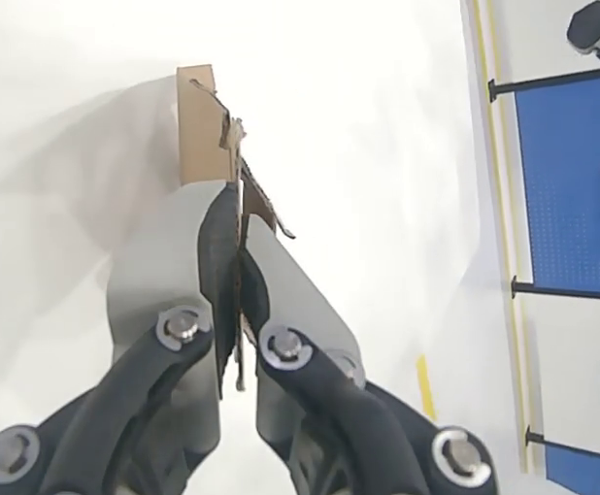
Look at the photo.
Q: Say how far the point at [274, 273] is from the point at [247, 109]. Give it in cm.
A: It comes to 27.4cm.
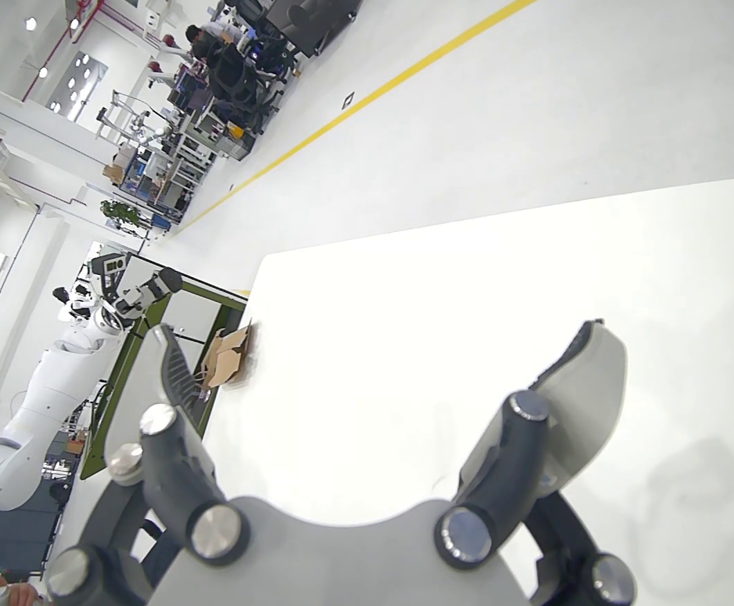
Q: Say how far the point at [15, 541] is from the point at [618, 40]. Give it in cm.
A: It comes to 624.6cm.
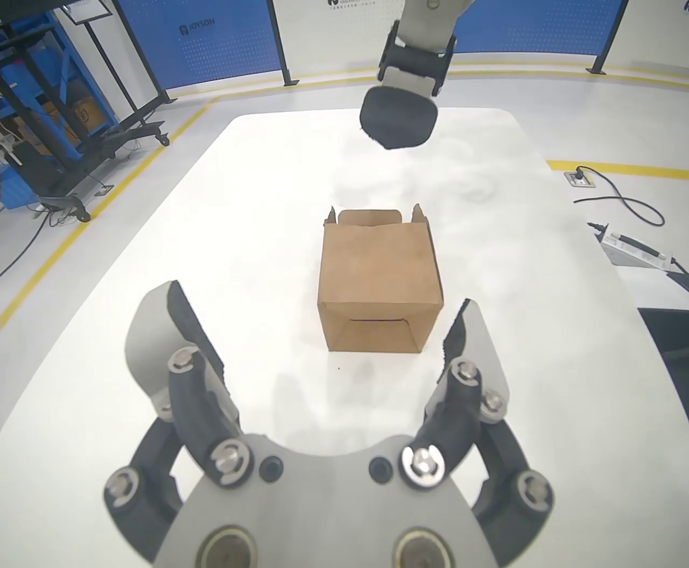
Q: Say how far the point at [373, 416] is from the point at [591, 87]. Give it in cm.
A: It comes to 324.2cm.
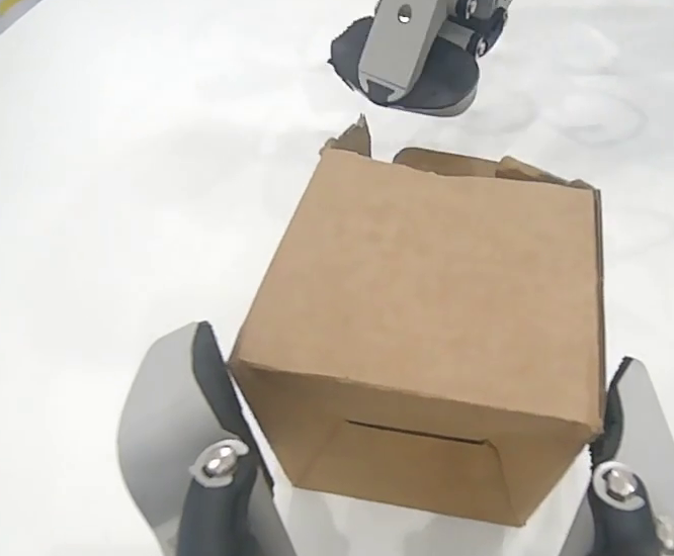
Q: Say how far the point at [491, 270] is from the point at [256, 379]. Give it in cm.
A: It comes to 5.8cm.
